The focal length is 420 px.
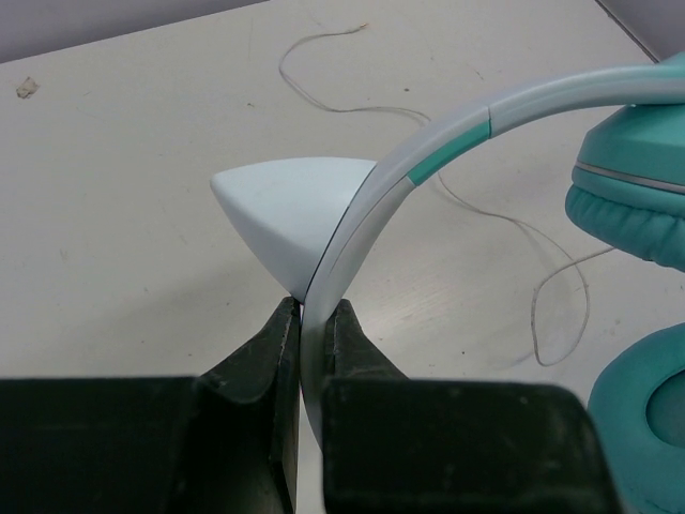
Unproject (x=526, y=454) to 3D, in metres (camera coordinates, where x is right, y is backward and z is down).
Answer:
(0.015, -0.032, 0.015)

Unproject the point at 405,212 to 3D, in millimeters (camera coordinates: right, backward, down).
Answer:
(82, -487, -56)

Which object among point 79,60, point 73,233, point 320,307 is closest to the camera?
point 320,307

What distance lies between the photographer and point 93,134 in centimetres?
48.6

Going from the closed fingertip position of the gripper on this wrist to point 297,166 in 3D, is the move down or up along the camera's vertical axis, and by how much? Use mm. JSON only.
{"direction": "up", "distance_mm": 45}

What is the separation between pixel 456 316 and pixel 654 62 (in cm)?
53.8

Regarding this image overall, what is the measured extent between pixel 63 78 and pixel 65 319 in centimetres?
30.9

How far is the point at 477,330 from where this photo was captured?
0.442 meters

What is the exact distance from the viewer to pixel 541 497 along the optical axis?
3.0 centimetres

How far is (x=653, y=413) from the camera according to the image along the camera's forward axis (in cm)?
15.3

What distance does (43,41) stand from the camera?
52.5 centimetres

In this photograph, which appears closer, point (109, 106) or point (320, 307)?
point (320, 307)

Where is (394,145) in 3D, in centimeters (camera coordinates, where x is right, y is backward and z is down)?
(7.5, -52.2, -14.4)

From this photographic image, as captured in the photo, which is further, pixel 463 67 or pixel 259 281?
pixel 463 67

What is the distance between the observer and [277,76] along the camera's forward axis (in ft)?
1.788

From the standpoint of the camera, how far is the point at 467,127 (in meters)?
0.103

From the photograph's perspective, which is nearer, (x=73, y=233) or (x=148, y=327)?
(x=148, y=327)

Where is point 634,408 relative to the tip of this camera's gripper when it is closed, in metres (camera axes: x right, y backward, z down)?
(0.118, -0.006, 0.039)

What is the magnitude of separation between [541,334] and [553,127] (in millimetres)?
291

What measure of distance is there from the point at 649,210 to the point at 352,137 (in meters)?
0.442

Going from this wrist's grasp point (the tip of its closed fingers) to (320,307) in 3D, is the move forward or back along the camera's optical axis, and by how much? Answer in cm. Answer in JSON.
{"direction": "back", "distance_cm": 2.7}

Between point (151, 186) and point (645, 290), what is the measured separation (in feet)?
1.889

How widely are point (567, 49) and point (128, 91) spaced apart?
0.621 m

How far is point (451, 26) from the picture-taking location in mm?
615

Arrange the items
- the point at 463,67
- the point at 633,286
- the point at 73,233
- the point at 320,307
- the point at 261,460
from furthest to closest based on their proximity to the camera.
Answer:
1. the point at 463,67
2. the point at 633,286
3. the point at 73,233
4. the point at 320,307
5. the point at 261,460

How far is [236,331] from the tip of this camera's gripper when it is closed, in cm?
28.8

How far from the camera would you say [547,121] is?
1.846ft
